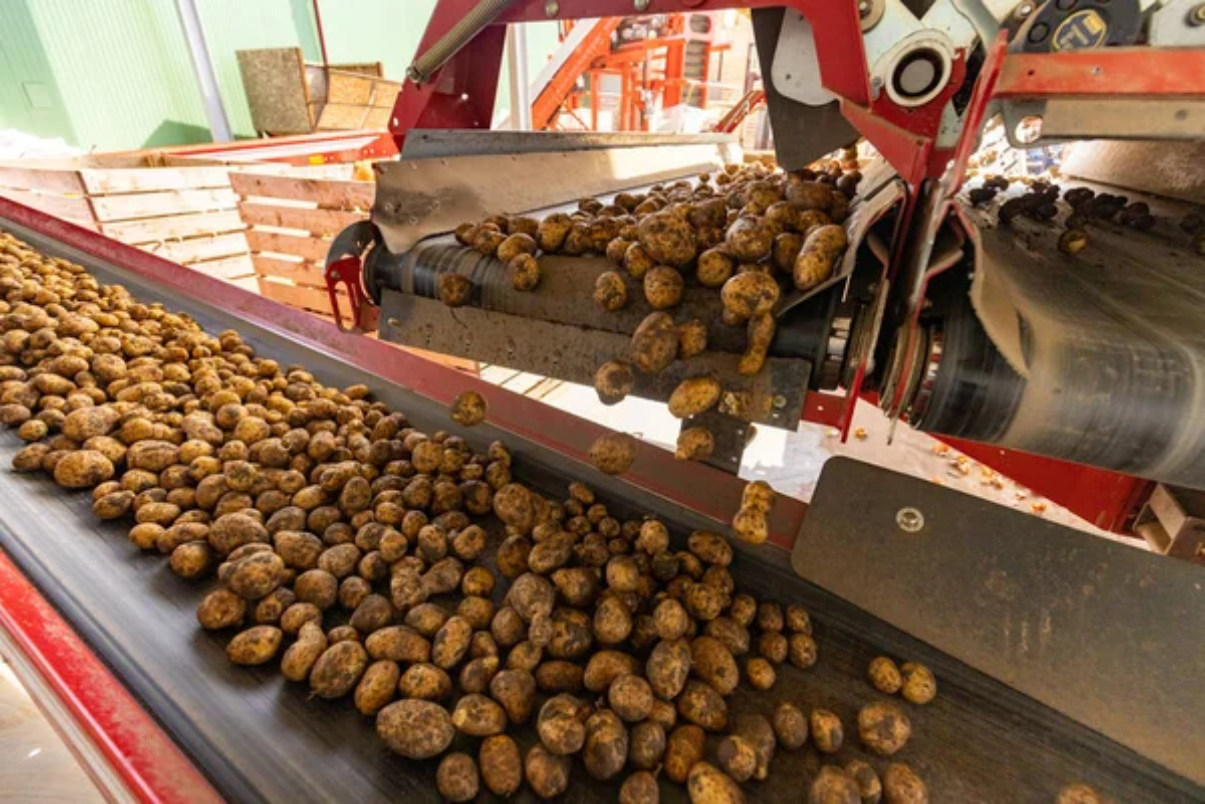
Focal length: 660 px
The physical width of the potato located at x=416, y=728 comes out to 6 cm.
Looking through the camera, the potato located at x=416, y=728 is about 70 cm away.
